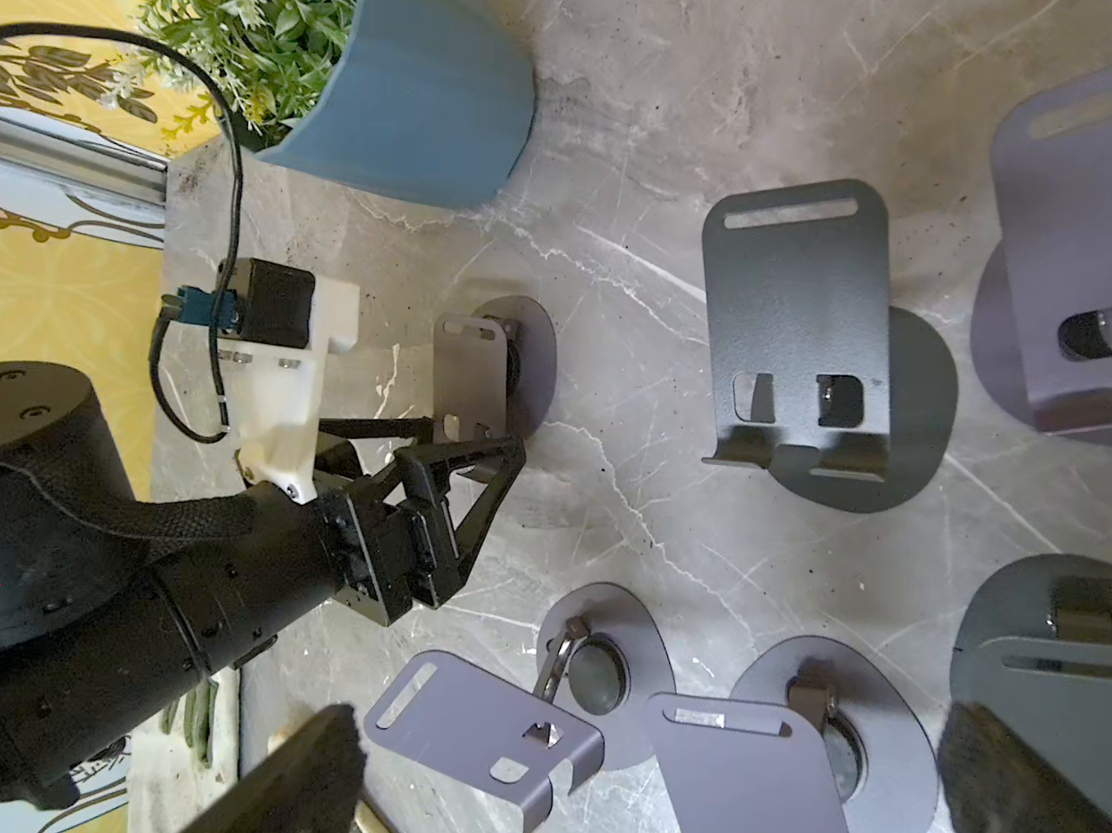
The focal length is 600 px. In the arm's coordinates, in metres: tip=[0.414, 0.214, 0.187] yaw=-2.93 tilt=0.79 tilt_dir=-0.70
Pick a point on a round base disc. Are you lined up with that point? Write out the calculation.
Round base disc: pixel (890, 806)
Going straight down, the gripper lands at: (871, 584)
Error right in the picture ≈ 0.003 m
Error up in the picture ≈ -0.079 m
Picture right, in the arm's axes = (cos(yaw), sin(yaw)) = (cos(-2.93), sin(-2.93)) = (-0.978, -0.210)
Picture up, in the arm's axes = (-sin(yaw), cos(yaw)) = (0.210, -0.978)
Move = error right × picture right + error up × picture up = 0.003 × (-0.978, -0.210) + (-0.079) × (0.210, -0.978) = (-0.020, 0.077) m
Target = tip + move = (0.414, 0.214) + (-0.020, 0.077) = (0.394, 0.291) m
Length of the move = √((-0.020)² + 0.077²) = 0.080 m
Lined up (within 0.02 m)? 0.080 ≥ 0.02, so no
